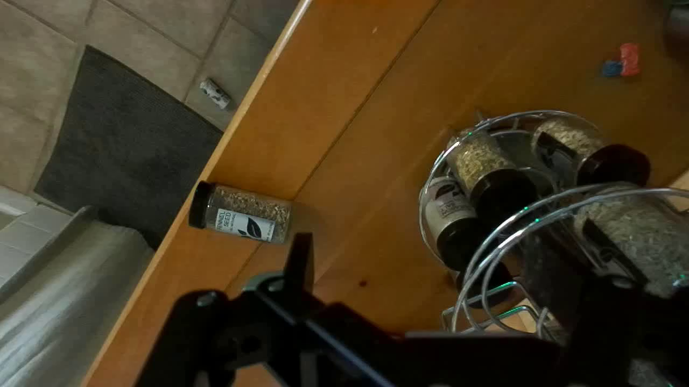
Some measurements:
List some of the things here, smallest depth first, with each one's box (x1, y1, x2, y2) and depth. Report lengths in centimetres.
1. glass spice jar: [447, 130, 538, 228], 28.5 cm
2. glass spice jar: [531, 117, 650, 186], 29.0 cm
3. glass spice jar: [424, 177, 490, 272], 30.1 cm
4. glass spice jar: [189, 181, 291, 243], 35.1 cm
5. white printed cylinder: [200, 78, 231, 110], 109.6 cm
6. dark gray mat: [35, 46, 221, 248], 118.8 cm

